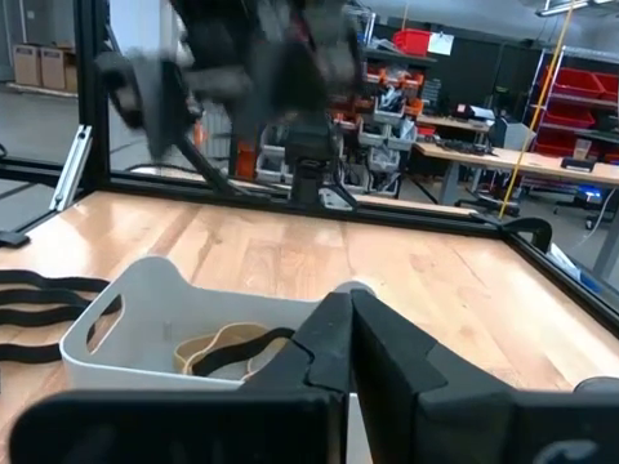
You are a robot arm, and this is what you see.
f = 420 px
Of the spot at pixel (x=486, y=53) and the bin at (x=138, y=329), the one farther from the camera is the spot at pixel (x=486, y=53).
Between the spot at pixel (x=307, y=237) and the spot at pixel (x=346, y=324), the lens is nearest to the spot at pixel (x=346, y=324).
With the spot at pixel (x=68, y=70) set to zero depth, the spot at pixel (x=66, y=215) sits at -426.2 cm.
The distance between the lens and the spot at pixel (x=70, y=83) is 491.0 cm.
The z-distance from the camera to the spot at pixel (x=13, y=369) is 30.7 cm.
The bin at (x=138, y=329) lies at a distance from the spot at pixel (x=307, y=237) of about 33.9 cm.
